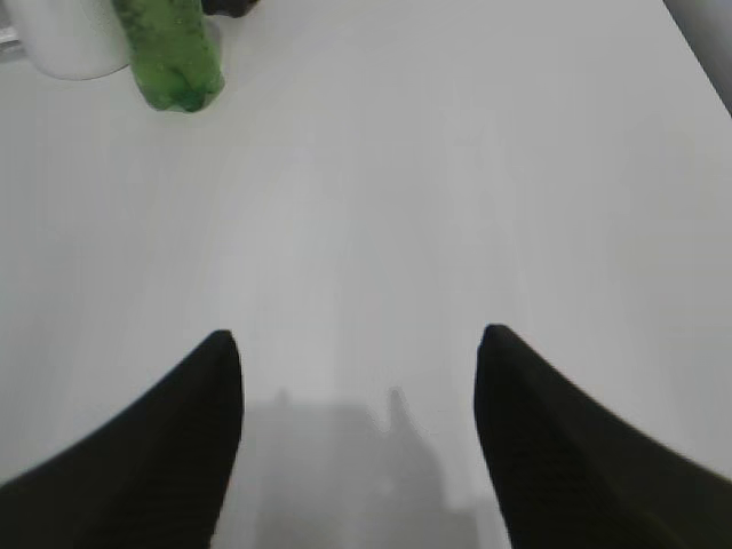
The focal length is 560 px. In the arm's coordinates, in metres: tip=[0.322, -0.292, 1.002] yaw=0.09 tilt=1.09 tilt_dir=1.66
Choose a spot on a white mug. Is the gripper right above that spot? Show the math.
White mug: at (72, 39)
Spot straight below the gripper: (363, 538)
Gap right in the picture ≈ -0.200 m
Gap up in the picture ≈ 0.318 m
Picture right, in the arm's axes = (cos(yaw), sin(yaw)) = (cos(0.09), sin(0.09)) = (0.996, 0.090)
Picture up, in the arm's axes = (-sin(yaw), cos(yaw)) = (-0.090, 0.996)
Move = gap right × picture right + gap up × picture up = -0.200 × (0.996, 0.090) + 0.318 × (-0.090, 0.996) = (-0.228, 0.299) m
New position = tip + move = (0.322, -0.292) + (-0.228, 0.299) = (0.094, 0.007) m
Distance to move = √((-0.228)² + 0.299²) = 0.376 m
Lined up (within 0.02 m)? 0.376 ≥ 0.02, so no
